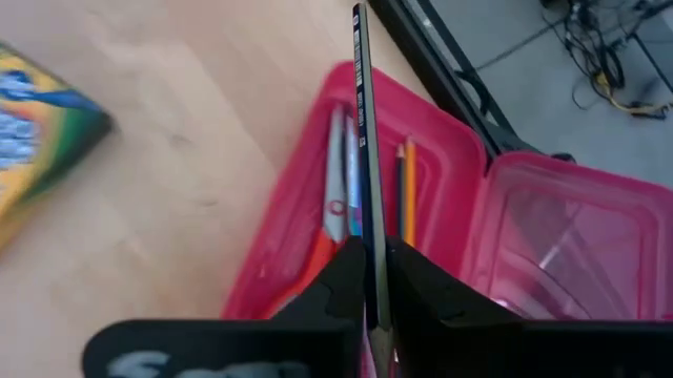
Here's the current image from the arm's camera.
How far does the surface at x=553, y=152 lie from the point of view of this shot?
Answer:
approx. 1.680m
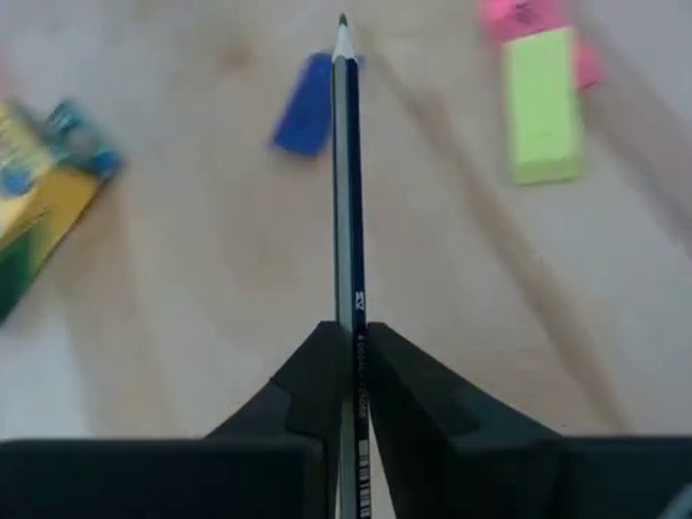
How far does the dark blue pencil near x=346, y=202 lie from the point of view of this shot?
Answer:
approx. 0.109m
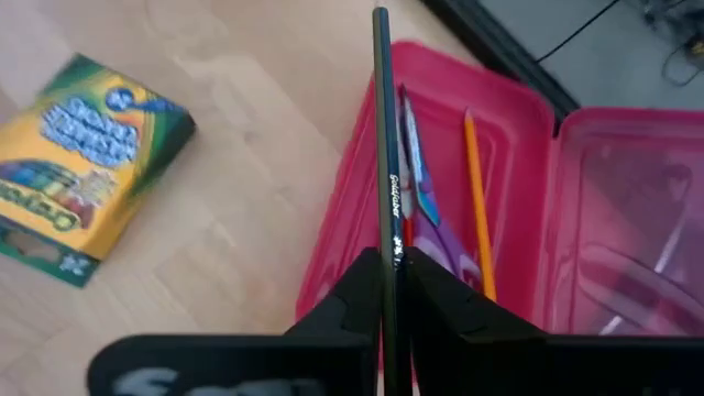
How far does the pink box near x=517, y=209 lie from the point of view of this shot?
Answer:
approx. 0.259m
